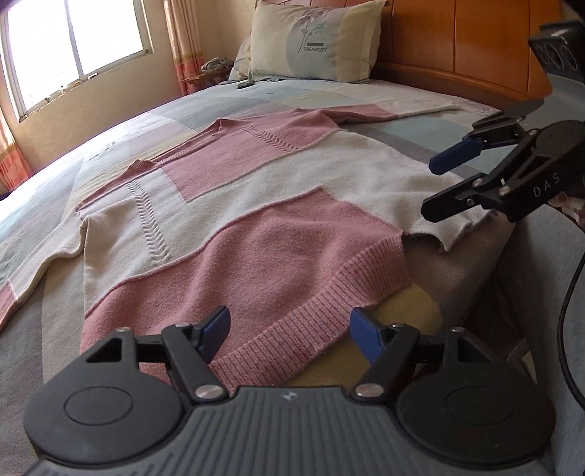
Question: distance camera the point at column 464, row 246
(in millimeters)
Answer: 221

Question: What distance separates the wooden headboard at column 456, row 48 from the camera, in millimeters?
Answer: 566

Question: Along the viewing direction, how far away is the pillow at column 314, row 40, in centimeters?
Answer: 78.9

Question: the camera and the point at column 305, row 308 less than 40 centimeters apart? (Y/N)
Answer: Y

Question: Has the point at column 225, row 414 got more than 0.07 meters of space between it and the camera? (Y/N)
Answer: N

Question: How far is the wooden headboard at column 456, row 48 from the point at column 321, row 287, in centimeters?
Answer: 91.2

